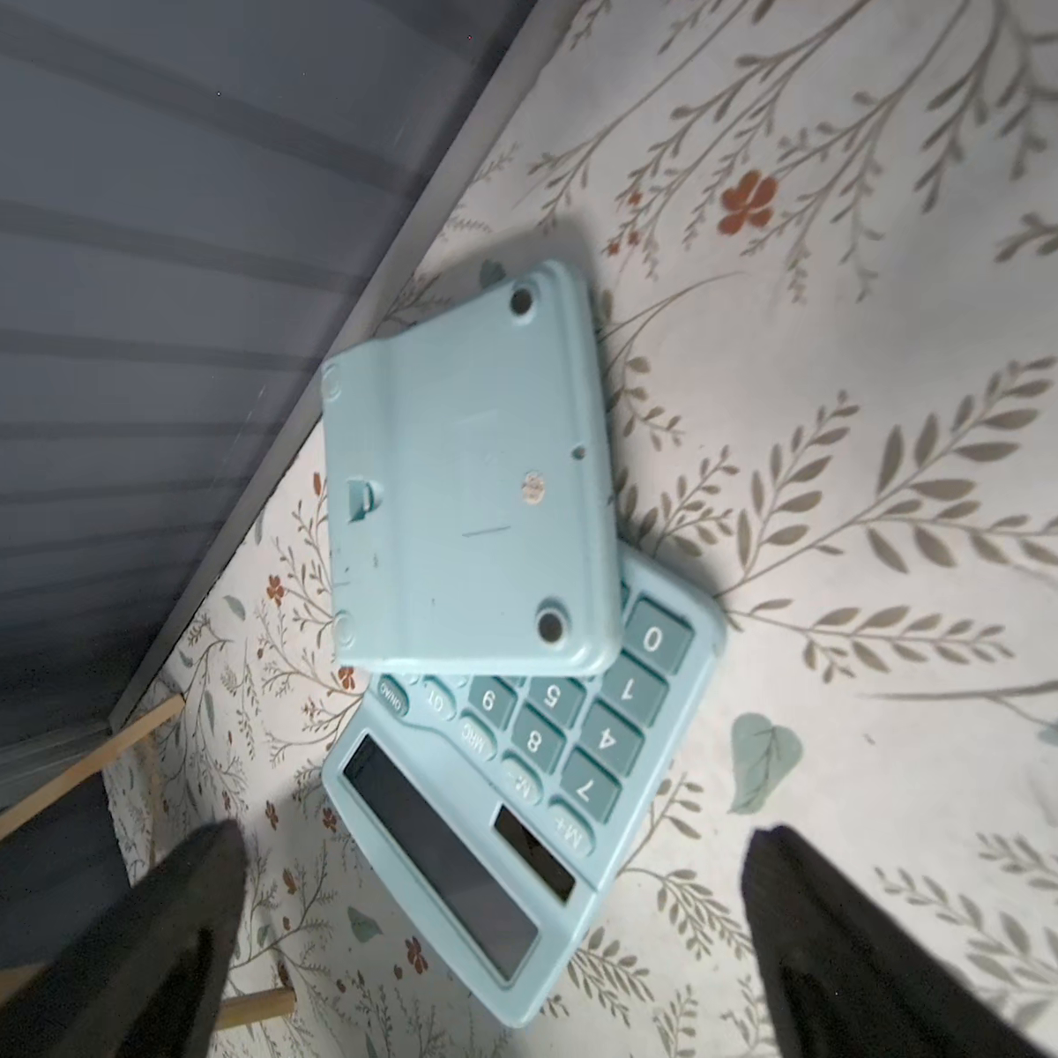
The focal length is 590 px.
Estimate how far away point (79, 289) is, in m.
0.212
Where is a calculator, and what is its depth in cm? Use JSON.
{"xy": [469, 516], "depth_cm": 19.7}
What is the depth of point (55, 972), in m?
0.064
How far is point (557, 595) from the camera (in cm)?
17.8
